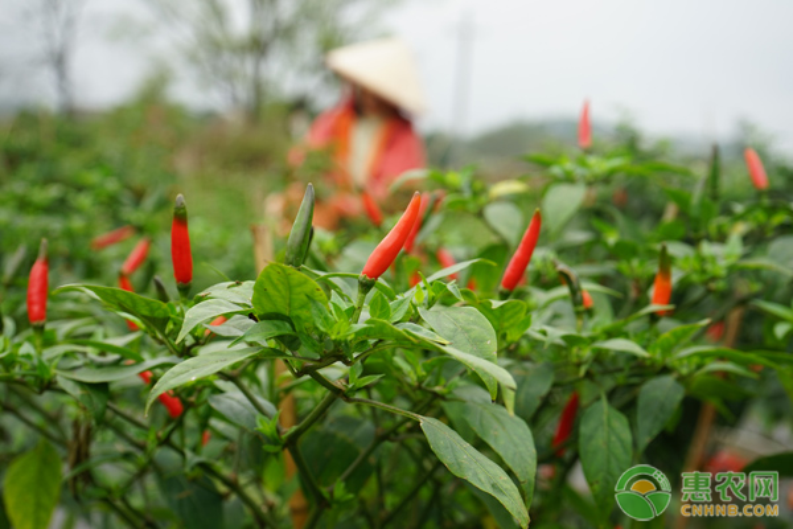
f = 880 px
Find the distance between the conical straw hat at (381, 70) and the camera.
Roughly 3.559 meters.
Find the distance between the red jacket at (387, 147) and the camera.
Roughly 3.596 meters.
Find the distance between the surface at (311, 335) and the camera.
Roughly 1.152 meters.
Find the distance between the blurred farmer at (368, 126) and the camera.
Roughly 3.671 meters.
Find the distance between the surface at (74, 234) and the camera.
Roughly 1.913 meters.
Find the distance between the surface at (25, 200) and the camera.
Roughly 2.058 meters.
